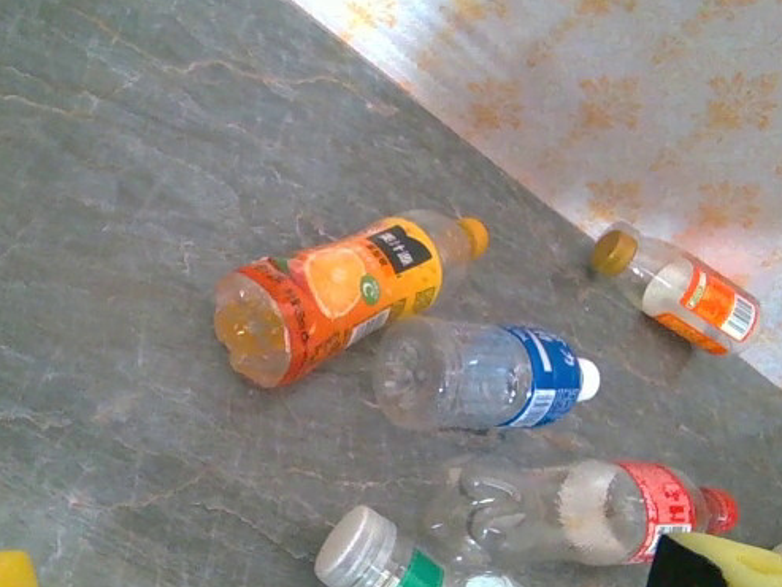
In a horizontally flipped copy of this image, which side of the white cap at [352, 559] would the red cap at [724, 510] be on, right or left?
left
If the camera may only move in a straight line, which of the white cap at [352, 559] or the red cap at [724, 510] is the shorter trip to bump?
the white cap
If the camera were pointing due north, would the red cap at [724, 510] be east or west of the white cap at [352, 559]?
east
